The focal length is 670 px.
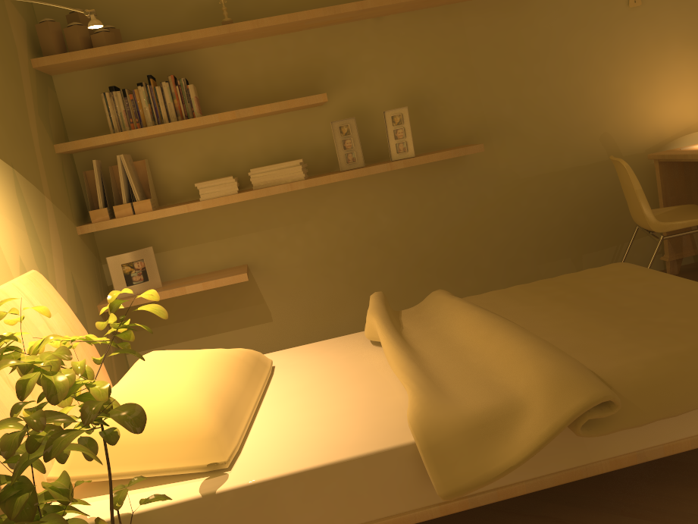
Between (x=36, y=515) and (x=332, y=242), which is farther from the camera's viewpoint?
(x=332, y=242)

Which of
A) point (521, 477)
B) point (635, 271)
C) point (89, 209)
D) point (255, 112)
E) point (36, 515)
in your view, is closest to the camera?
point (36, 515)

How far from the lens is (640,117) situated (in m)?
3.90

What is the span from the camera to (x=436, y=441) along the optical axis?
1609mm

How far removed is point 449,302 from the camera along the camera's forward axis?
97.7 inches

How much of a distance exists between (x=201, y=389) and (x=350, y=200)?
79.3 inches

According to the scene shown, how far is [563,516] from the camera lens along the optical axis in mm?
1867

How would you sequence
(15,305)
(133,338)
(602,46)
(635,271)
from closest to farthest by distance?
(133,338), (15,305), (635,271), (602,46)

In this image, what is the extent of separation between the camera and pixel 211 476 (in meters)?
1.67

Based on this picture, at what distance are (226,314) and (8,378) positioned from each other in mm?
1950

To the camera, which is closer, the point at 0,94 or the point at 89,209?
the point at 0,94

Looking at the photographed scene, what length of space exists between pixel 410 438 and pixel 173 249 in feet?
7.63

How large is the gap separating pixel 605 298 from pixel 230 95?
7.22 ft

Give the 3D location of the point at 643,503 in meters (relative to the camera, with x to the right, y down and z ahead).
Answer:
(0.81, 0.67, 1.85)

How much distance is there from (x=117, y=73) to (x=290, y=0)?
977mm

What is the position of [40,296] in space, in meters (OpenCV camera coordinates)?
(-1.06, 0.12, 2.31)

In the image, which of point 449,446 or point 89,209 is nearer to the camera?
point 449,446

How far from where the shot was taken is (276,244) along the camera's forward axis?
372 cm

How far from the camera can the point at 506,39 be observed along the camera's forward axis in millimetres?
3723

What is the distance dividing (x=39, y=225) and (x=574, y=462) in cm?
221

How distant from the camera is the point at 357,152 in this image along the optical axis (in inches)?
139

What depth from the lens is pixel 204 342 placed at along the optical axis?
12.3 feet

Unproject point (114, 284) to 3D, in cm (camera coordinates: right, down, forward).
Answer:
(-118, 11, 339)
